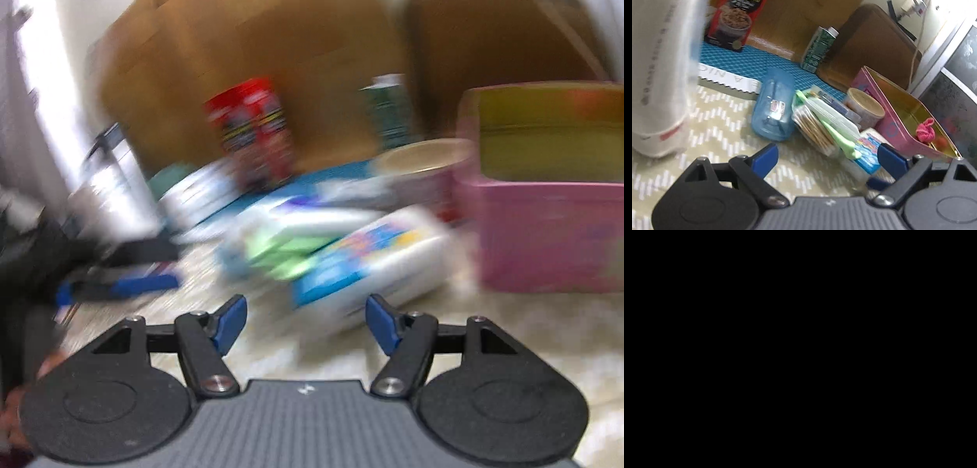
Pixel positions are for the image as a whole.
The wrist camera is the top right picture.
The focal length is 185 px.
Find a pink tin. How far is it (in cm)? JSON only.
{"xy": [893, 125], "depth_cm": 32.5}
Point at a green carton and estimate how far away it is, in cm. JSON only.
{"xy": [819, 49], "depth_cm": 45.1}
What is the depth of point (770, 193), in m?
0.064
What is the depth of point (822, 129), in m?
0.212
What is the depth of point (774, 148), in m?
0.129
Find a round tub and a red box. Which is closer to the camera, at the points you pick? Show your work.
Round tub: pixel (863, 107), depth ~ 31.6 cm
Red box: pixel (740, 5), depth ~ 27.7 cm
Compare the depths: 27.7 < 31.6
Answer: red box
